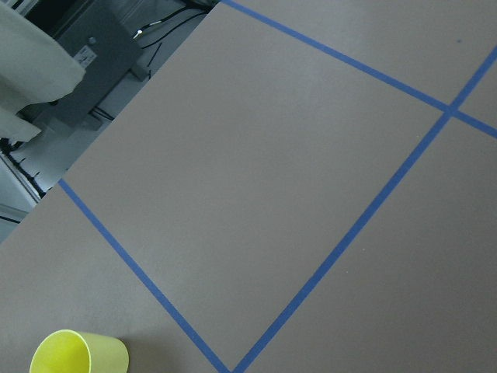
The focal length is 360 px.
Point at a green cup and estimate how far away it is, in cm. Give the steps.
Pixel: (67, 351)
Endpoints: (36, 351), (126, 351)
Span in pixels = 126 − 36 = 90 px
True span ≈ 9.7 cm
Depth = focal length × true span ÷ span in pixels = 360 × 9.7 ÷ 90 = 38.8 cm
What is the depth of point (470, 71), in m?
0.435
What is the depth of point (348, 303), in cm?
38.9
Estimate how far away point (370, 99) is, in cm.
46.2
